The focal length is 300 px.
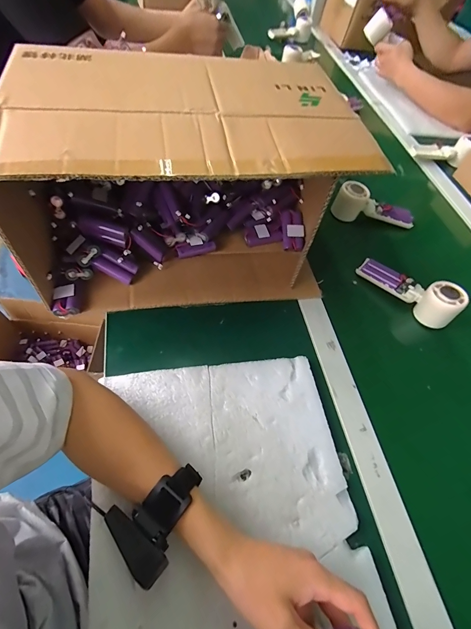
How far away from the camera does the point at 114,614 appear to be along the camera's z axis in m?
0.249

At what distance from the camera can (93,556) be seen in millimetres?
271

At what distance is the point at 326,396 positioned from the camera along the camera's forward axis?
40.4 centimetres

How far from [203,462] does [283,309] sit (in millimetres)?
257

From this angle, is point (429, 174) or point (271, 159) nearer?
point (271, 159)

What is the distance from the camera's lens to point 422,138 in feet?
2.818

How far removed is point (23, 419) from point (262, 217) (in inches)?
18.56

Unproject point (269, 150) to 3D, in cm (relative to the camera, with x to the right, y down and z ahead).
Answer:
(3.5, -17.2, 32.9)

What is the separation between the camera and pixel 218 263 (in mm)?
506

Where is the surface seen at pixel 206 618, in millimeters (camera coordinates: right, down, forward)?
(-27, 278, 256)

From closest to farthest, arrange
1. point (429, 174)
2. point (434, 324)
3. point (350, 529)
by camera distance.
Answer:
point (350, 529) → point (434, 324) → point (429, 174)

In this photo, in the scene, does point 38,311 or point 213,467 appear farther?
point 38,311

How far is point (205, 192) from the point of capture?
0.524 metres

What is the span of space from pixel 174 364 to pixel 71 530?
29.9 cm

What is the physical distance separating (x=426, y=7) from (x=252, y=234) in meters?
1.205

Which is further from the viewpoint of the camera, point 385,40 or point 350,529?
point 385,40

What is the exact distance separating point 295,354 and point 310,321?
0.078 meters

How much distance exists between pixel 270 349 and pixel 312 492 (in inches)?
7.19

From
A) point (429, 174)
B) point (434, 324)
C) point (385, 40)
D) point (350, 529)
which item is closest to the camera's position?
point (350, 529)

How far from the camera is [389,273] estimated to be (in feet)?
1.747

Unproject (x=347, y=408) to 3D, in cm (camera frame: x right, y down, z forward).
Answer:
(15.2, 12.8, 40.7)

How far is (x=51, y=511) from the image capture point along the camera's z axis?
43.2cm

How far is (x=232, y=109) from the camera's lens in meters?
0.359
